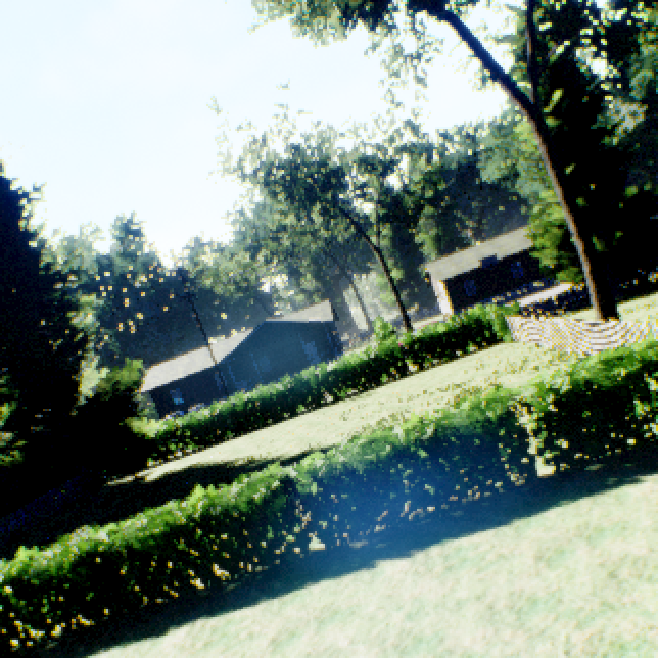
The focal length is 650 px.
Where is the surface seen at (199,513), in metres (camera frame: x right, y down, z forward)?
(-2.65, 3.80, 12.86)

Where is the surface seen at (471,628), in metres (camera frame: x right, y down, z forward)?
(1.73, 3.66, 7.55)

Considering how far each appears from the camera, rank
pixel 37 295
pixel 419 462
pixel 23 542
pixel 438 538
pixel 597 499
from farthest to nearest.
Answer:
pixel 37 295, pixel 23 542, pixel 419 462, pixel 438 538, pixel 597 499

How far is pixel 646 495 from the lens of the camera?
380 inches

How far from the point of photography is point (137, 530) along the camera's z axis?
1216 centimetres

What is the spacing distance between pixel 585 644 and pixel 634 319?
23.0 m

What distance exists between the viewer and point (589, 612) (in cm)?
704

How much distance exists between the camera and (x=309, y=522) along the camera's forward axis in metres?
12.1

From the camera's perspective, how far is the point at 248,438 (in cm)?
3441

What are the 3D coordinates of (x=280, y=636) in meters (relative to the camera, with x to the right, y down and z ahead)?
(-0.72, 4.57, 9.12)

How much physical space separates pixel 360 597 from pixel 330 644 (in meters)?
1.26

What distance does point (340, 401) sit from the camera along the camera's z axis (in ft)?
118

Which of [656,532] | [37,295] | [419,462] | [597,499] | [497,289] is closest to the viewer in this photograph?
[656,532]

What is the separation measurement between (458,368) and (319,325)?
120 feet

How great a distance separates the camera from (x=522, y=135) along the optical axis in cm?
3753

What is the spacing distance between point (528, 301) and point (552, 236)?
24142mm

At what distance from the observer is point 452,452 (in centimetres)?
1144

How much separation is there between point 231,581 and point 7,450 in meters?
20.6

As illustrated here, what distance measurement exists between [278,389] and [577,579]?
30029 millimetres

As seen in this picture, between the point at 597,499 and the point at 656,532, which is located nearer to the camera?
the point at 656,532

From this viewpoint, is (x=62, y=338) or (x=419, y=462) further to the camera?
(x=62, y=338)

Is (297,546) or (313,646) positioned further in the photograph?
(297,546)

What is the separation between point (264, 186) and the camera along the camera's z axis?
5590 cm
